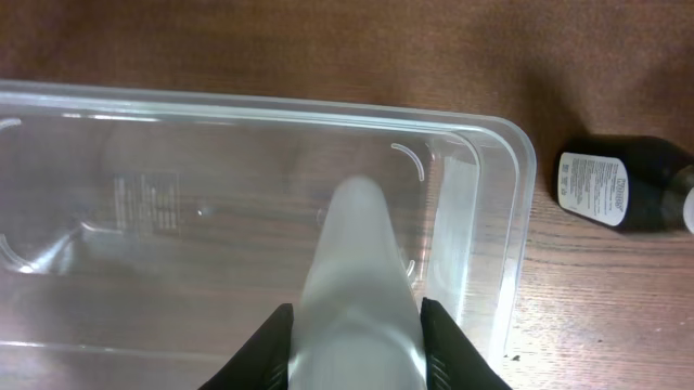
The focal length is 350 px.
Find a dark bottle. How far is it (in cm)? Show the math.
Location: (622, 174)
Opposite edges: (623, 231), (625, 137)
Span in pixels = √((625 - 623)² + (231 - 137)²) = 94 px
Actual span ≈ 5.0 cm
Depth = focal length × actual span / span in pixels = 350 × 5.0 / 94 = 18.6 cm
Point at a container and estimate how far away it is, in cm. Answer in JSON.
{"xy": [167, 185], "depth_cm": 23.0}
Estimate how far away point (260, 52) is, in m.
0.215
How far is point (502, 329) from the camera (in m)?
0.254
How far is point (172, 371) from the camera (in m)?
0.259
